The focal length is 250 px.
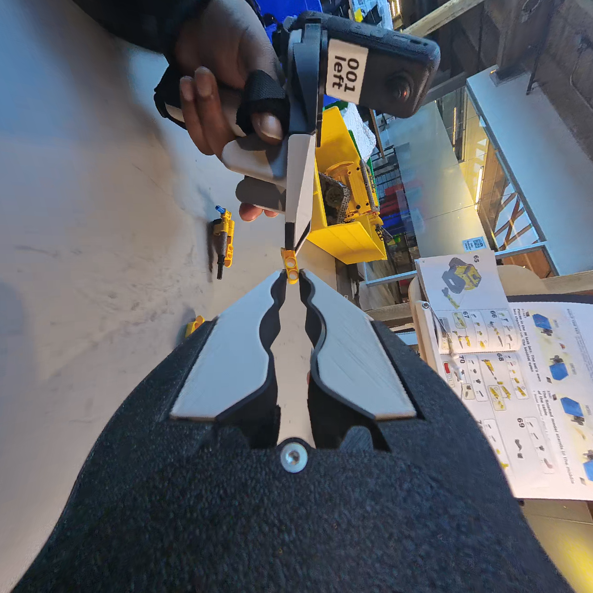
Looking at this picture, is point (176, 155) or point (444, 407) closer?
point (444, 407)

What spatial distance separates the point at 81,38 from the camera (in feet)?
0.55

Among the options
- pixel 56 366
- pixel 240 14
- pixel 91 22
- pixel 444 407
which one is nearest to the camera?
pixel 444 407

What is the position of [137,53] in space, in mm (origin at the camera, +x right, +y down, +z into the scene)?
(-132, -202, 206)

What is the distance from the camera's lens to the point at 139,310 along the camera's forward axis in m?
0.17

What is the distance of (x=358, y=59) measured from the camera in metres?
0.18

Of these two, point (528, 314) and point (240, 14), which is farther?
point (528, 314)

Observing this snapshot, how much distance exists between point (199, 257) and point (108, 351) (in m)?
0.10

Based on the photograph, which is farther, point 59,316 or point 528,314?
point 528,314

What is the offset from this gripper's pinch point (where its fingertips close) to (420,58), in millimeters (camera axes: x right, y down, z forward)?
(85, -147, 17)

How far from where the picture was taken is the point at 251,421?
0.07 m

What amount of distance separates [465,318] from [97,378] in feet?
1.57

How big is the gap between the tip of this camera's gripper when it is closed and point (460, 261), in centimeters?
42.9

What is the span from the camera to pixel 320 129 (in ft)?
0.65

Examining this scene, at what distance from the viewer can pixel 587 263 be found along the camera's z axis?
300.4 centimetres

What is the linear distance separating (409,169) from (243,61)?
5771 millimetres

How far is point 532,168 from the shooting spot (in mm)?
3650

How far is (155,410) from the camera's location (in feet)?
0.21

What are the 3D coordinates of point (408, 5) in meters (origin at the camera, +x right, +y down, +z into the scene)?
(2.125, -5.526, 4.723)

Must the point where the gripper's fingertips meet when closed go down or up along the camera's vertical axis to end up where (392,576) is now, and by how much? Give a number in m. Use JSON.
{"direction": "down", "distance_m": 0.057}

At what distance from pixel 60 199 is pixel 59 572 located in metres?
0.17

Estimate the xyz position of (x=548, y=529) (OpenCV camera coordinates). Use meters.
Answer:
(2.576, 2.387, 2.545)

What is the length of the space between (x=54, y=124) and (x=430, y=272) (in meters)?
0.50

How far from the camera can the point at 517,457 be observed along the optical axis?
1.159ft

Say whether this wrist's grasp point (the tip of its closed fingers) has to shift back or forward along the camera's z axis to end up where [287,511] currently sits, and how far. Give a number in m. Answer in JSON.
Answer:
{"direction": "back", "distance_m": 0.109}

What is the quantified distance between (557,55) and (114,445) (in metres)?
6.68

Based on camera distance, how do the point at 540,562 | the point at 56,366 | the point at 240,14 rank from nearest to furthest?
the point at 540,562 → the point at 56,366 → the point at 240,14
